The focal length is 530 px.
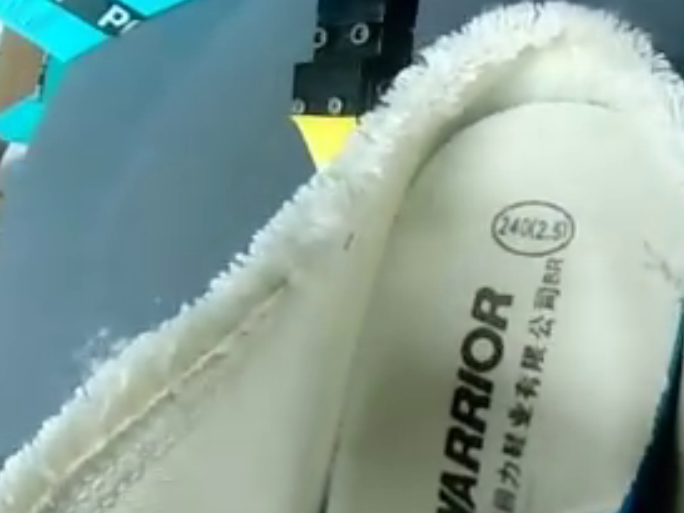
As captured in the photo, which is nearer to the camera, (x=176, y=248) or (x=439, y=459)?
(x=439, y=459)

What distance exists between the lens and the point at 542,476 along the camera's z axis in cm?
8.3

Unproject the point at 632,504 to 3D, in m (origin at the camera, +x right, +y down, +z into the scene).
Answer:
(0.048, 0.042, 0.072)

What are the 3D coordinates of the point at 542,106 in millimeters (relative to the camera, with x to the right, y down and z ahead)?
(42, -35, 111)

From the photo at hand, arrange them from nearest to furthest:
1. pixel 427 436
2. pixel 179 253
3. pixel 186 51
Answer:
pixel 427 436 < pixel 179 253 < pixel 186 51

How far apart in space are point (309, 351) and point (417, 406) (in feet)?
0.081

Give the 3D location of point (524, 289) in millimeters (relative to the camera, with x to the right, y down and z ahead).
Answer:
(35, 6, 98)

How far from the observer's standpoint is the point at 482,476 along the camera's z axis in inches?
3.55

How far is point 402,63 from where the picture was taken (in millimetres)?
114

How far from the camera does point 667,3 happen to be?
13.1 centimetres

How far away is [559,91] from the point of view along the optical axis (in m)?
0.107

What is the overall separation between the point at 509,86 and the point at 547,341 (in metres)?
0.057

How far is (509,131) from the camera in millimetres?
112

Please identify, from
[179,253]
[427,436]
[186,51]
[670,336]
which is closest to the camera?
[670,336]

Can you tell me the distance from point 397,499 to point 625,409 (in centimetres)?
4.7

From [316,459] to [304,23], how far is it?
6.77 inches

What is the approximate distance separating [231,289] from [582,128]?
77 mm

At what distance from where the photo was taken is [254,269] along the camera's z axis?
0.280 ft

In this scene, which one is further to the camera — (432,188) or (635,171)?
(432,188)

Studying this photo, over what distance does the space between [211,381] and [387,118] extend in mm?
60

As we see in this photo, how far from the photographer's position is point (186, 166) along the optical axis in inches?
8.11

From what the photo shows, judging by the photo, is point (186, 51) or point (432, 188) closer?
point (432, 188)

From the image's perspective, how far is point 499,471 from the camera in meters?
0.089
